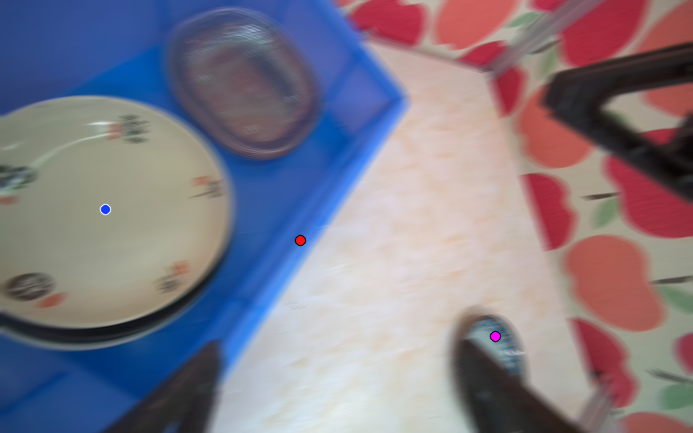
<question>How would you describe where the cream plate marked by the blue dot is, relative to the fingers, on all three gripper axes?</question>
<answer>left: 18.5 centimeters, up: 0.3 centimeters and forward: 11.3 centimeters</answer>
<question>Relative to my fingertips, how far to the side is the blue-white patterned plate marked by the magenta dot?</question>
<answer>right: 25.2 centimeters</answer>
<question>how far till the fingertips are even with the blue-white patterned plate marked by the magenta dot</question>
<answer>roughly 20.2 centimeters</answer>
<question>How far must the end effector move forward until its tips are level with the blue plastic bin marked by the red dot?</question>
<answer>roughly 9.2 centimeters</answer>
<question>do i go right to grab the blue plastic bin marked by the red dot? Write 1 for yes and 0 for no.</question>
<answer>0</answer>
